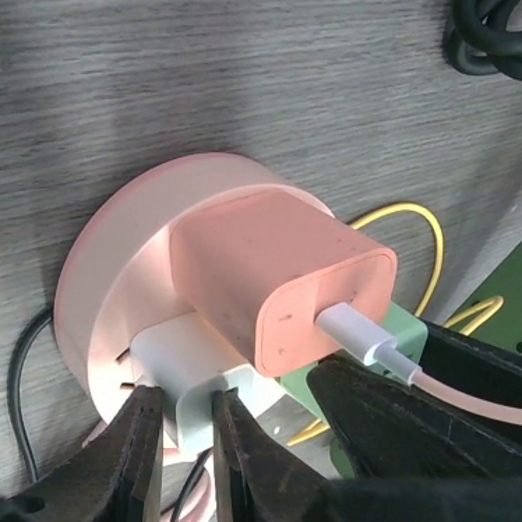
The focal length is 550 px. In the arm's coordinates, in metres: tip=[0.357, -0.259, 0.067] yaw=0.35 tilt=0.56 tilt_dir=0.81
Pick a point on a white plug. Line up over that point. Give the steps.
White plug: pixel (186, 356)
Going straight down, the gripper lands at: (185, 395)
Offset right in the image ≈ 0.003 m
Offset up in the image ≈ 0.008 m
Image right, in the arm's axes = (cos(yaw), sin(yaw)) = (cos(0.35), sin(0.35)) = (0.939, 0.343)
Image up, in the arm's axes = (-sin(yaw), cos(yaw)) = (-0.343, 0.939)
Move = offset right * image right + offset up * image up = 0.003 * (0.939, 0.343) + 0.008 * (-0.343, 0.939) = (0.000, 0.009) m
Goal = tip + move = (0.357, -0.259) + (0.000, 0.009) = (0.357, -0.250) m
Distance to move = sqrt(0.000^2 + 0.009^2) = 0.009 m
Lined up to begin with (within 0.02 m)? 0.009 < 0.02, so yes
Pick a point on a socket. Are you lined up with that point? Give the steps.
Socket: pixel (116, 257)
Going straight down, the gripper lands at: (185, 395)
Offset right in the image ≈ -0.005 m
Offset up in the image ≈ 0.028 m
Image right, in the arm's axes = (cos(yaw), sin(yaw)) = (cos(0.35), sin(0.35)) = (0.939, 0.343)
Image up, in the arm's axes = (-sin(yaw), cos(yaw)) = (-0.343, 0.939)
Move = offset right * image right + offset up * image up = -0.005 * (0.939, 0.343) + 0.028 * (-0.343, 0.939) = (-0.014, 0.025) m
Goal = tip + move = (0.357, -0.259) + (-0.014, 0.025) = (0.343, -0.234) m
Distance to move = sqrt((-0.014)^2 + 0.025^2) = 0.029 m
Lined up (within 0.02 m)? 0.029 >= 0.02, so no
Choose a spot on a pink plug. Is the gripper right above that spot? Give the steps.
Pink plug: pixel (279, 274)
Going straight down, the gripper lands at: (185, 395)
Offset right in the image ≈ 0.016 m
Offset up in the image ≈ 0.041 m
Image right, in the arm's axes = (cos(yaw), sin(yaw)) = (cos(0.35), sin(0.35)) = (0.939, 0.343)
Image up, in the arm's axes = (-sin(yaw), cos(yaw)) = (-0.343, 0.939)
Move = offset right * image right + offset up * image up = 0.016 * (0.939, 0.343) + 0.041 * (-0.343, 0.939) = (0.001, 0.044) m
Goal = tip + move = (0.357, -0.259) + (0.001, 0.044) = (0.358, -0.215) m
Distance to move = sqrt(0.001^2 + 0.044^2) = 0.044 m
Lined up (within 0.02 m)? 0.044 >= 0.02, so no
